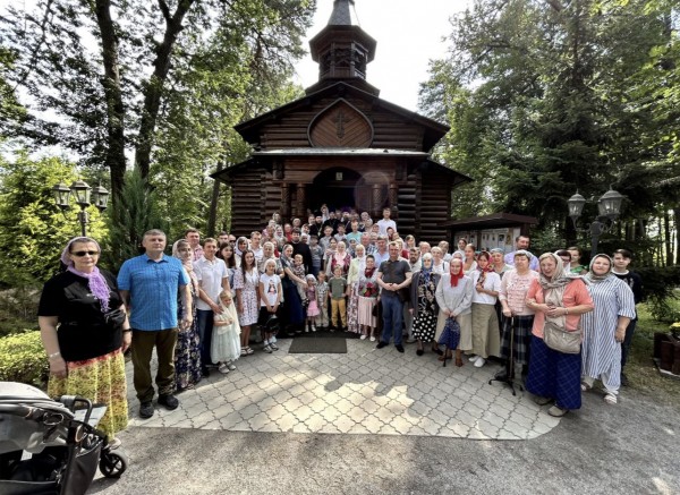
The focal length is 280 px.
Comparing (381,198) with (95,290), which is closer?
(95,290)

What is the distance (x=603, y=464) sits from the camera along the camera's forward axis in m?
3.04

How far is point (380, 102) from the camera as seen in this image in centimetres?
1146

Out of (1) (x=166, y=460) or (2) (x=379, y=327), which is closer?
(1) (x=166, y=460)

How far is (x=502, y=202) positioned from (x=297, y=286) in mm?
7443

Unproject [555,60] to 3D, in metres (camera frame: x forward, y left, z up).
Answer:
(8.49, -6.51, 5.64)

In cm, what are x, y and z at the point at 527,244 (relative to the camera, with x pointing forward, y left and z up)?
(609, -406, 7)

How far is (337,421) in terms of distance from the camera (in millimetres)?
3547

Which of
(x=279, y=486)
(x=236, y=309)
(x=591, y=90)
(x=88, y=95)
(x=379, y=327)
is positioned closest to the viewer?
(x=279, y=486)

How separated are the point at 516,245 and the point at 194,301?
273 inches

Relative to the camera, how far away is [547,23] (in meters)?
11.5

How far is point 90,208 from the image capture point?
10.2 metres

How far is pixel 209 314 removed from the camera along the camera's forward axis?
14.8 feet

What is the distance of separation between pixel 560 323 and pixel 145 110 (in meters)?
15.2

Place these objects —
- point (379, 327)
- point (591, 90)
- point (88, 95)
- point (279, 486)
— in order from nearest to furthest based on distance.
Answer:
point (279, 486), point (379, 327), point (591, 90), point (88, 95)

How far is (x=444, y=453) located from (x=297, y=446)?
64.1 inches

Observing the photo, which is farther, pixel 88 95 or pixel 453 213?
pixel 453 213

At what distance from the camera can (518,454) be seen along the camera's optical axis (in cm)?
312

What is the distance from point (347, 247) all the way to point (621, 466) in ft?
19.4

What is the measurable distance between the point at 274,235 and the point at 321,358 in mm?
4131

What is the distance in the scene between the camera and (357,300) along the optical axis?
6.18 m

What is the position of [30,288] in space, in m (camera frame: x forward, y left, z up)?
(9.30, 10.25, -1.35)

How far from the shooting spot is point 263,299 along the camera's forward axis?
5.44 metres
